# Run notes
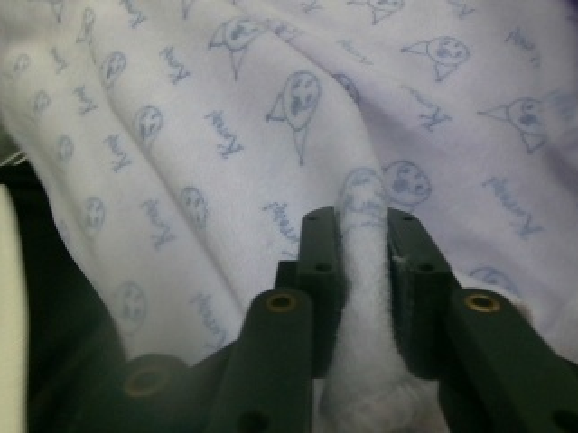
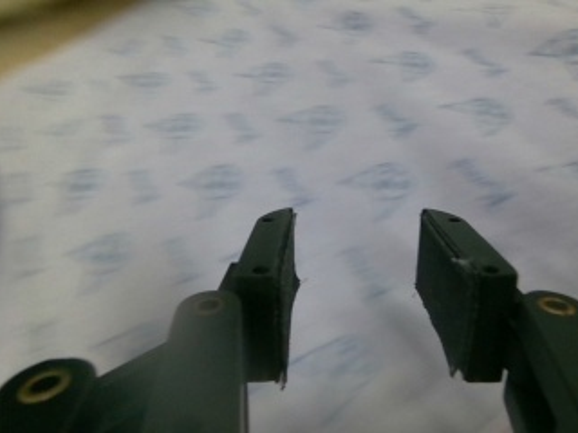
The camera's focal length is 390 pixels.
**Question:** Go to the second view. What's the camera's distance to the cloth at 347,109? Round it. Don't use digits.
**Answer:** eight inches

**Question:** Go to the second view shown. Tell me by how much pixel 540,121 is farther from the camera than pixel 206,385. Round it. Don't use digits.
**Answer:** five inches

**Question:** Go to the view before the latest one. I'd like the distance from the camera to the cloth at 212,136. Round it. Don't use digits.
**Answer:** seven inches

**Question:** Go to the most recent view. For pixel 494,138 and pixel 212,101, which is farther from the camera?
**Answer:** pixel 212,101

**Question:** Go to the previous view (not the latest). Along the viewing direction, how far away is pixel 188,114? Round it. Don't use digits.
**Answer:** seven inches

